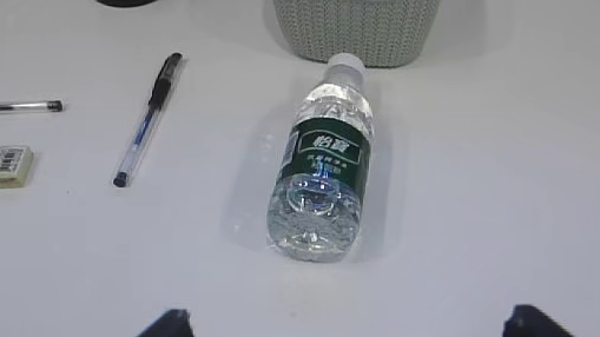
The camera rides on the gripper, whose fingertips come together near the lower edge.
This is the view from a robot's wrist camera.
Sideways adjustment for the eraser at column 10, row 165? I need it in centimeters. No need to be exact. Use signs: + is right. -24
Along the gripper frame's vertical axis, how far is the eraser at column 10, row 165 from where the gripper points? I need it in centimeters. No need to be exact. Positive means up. -8
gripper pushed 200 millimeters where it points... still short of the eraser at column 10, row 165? Yes
